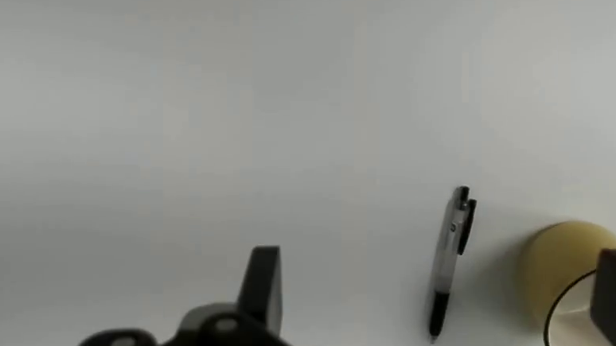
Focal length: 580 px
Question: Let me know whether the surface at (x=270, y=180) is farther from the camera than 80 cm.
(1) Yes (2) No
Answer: (2) No

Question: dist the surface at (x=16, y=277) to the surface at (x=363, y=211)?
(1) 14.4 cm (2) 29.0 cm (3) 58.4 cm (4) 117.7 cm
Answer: (2) 29.0 cm

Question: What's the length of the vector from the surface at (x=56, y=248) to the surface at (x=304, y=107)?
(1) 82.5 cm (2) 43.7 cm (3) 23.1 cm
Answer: (3) 23.1 cm

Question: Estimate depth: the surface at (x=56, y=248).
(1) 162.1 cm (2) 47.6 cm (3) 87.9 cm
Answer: (2) 47.6 cm

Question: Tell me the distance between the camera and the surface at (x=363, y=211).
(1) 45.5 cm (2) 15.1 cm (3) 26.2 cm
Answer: (1) 45.5 cm

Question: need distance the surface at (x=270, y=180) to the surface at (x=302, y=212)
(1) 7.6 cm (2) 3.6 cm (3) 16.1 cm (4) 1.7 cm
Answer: (2) 3.6 cm

